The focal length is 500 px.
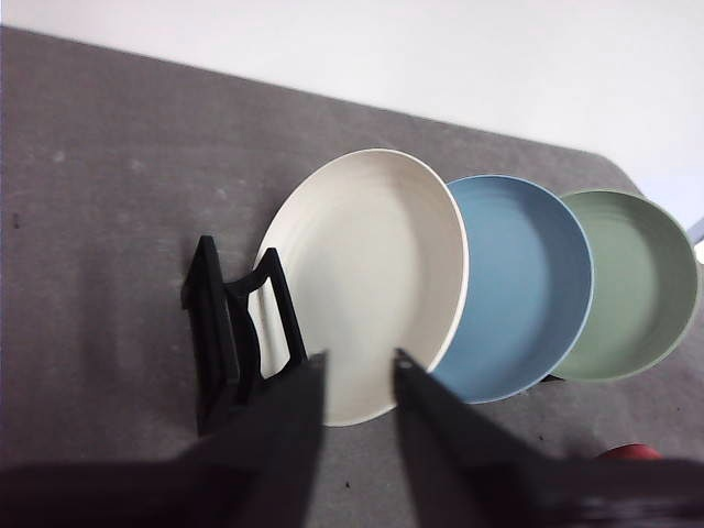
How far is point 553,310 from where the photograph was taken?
1.286ft

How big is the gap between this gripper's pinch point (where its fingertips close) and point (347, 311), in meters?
0.252

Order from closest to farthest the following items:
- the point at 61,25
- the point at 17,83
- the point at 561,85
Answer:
the point at 17,83, the point at 61,25, the point at 561,85

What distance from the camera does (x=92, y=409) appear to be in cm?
33.5

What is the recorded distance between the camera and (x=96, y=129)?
1.632 feet

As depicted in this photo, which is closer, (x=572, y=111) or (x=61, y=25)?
(x=61, y=25)

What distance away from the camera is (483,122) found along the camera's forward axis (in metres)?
0.866

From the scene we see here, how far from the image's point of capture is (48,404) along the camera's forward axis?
0.326 metres

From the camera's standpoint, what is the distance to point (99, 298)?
1.268 feet

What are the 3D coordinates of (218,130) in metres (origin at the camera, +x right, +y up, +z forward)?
(-0.164, 0.155, 0.579)

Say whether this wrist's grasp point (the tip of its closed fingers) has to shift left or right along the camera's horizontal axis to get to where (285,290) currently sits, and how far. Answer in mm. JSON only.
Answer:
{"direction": "left", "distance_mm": 56}

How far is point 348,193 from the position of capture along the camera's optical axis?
40.7 cm

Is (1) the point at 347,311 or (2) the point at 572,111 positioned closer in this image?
(1) the point at 347,311

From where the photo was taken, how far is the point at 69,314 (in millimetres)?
369

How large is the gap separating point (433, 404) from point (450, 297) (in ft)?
0.709

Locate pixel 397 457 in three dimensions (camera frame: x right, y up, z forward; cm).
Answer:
(3.1, -15.8, 41.0)

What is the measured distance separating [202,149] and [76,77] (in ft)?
0.488

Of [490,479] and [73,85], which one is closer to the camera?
[490,479]

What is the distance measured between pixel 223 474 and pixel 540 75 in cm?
88.1

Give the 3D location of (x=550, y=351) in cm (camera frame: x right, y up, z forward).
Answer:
(14.3, -6.5, 37.6)

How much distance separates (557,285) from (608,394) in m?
0.258

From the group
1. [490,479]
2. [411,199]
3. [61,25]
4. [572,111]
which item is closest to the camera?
[490,479]

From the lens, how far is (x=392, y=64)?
72.4cm

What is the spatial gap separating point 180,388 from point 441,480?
0.323 metres

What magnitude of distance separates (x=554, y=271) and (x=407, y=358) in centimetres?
29.9

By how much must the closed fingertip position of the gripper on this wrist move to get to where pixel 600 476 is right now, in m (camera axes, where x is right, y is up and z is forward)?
(0.026, 0.004, -0.078)

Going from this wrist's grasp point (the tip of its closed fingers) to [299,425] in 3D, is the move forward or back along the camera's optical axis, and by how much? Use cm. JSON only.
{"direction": "back", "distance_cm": 3.6}
